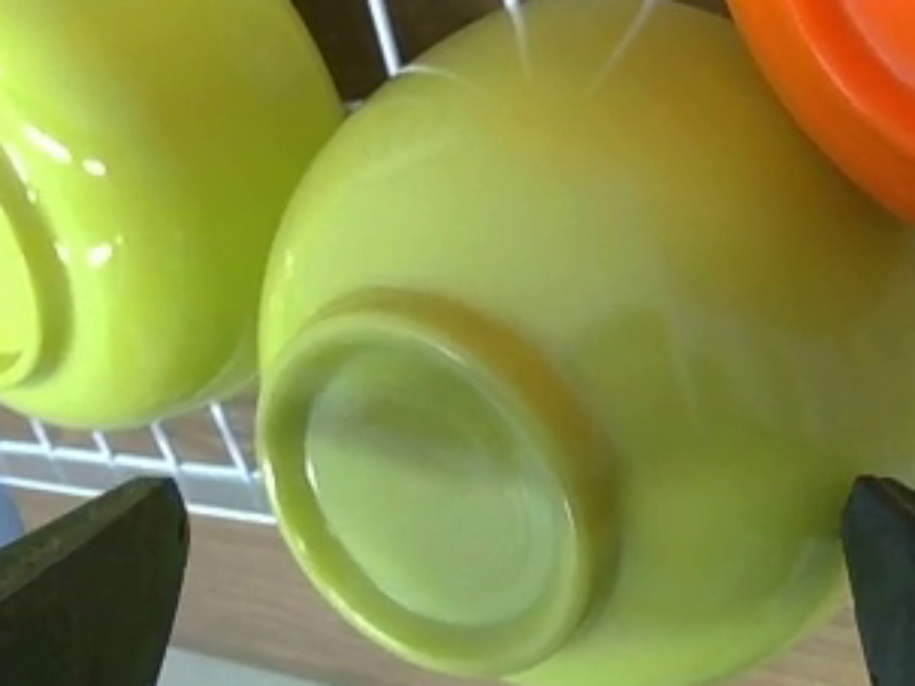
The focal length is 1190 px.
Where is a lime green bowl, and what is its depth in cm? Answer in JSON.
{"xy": [596, 343], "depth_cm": 14.2}
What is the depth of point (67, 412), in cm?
21.8
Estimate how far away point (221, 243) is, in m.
0.198
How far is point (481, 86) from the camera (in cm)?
16.7
